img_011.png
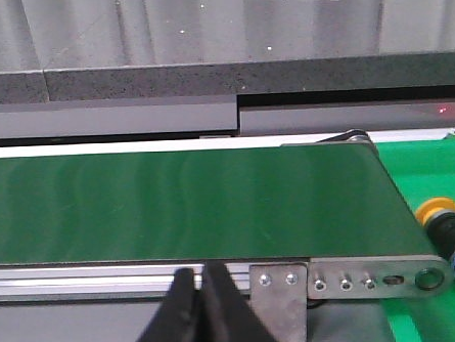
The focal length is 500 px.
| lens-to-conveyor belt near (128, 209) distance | 351 mm |
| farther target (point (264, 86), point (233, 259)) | point (264, 86) |
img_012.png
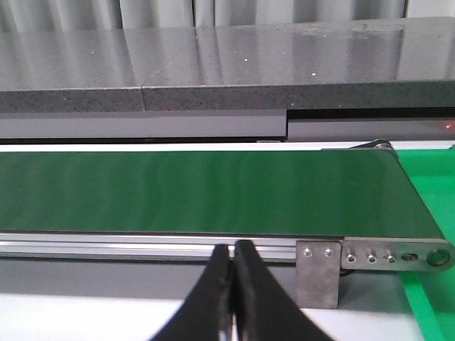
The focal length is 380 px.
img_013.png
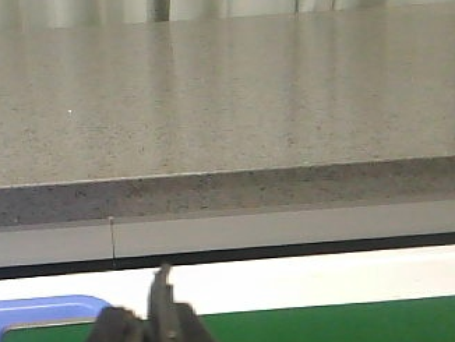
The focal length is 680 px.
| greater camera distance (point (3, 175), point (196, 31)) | point (196, 31) |
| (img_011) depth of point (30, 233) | 327 mm |
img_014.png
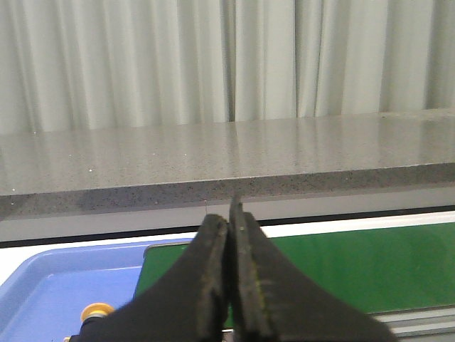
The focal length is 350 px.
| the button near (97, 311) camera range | 380 mm |
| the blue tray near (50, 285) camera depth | 484 mm |
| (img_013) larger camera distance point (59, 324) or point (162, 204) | point (162, 204) |
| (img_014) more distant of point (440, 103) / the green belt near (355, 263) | point (440, 103) |
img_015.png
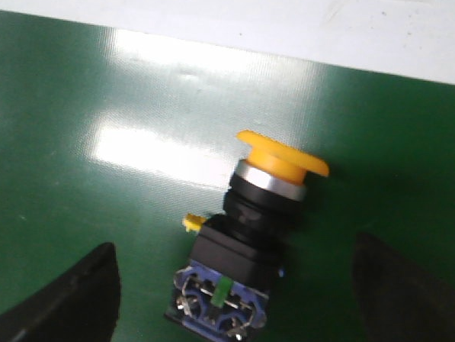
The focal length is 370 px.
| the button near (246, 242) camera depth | 136 mm |
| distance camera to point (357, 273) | 111 mm |
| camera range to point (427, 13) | 158 mm |
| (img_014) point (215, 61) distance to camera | 1124 mm |
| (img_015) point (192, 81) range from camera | 169 mm |
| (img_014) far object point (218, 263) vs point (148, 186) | point (148, 186) |
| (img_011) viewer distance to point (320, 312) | 356 mm |
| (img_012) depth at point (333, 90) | 554 mm |
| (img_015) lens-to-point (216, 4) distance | 173 mm |
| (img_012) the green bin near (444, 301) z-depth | 314 mm |
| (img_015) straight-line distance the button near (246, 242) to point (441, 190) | 83 mm |
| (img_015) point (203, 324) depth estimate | 137 mm |
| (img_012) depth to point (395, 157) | 400 mm |
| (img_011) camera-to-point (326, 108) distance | 611 mm |
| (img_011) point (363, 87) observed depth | 580 mm |
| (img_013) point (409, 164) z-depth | 626 mm |
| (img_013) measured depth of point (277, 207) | 628 mm |
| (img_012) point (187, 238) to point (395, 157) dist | 237 mm |
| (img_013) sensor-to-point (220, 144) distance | 663 mm |
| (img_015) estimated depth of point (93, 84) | 177 mm |
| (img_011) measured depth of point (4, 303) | 364 mm |
